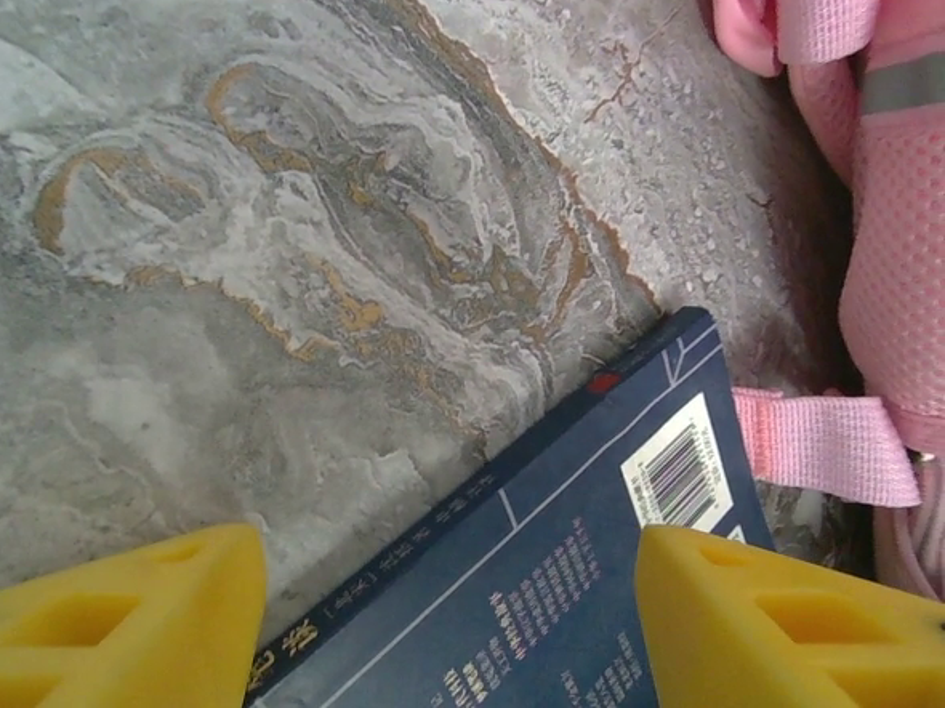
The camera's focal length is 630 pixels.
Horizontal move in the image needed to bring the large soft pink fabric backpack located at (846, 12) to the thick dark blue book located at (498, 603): left.
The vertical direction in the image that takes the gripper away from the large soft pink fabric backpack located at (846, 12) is down.
